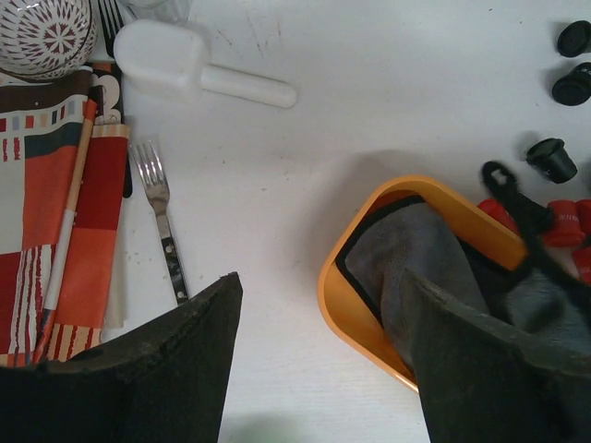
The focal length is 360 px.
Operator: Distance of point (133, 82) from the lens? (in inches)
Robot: Roughly 14.4 inches
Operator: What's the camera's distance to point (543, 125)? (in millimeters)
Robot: Roughly 401 millimeters
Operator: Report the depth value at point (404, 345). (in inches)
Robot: Roughly 13.2 inches
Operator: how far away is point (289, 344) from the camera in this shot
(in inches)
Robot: Roughly 14.3 inches
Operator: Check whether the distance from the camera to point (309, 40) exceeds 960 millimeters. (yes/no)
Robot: No
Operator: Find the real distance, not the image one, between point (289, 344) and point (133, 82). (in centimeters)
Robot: Roughly 31.1 centimeters
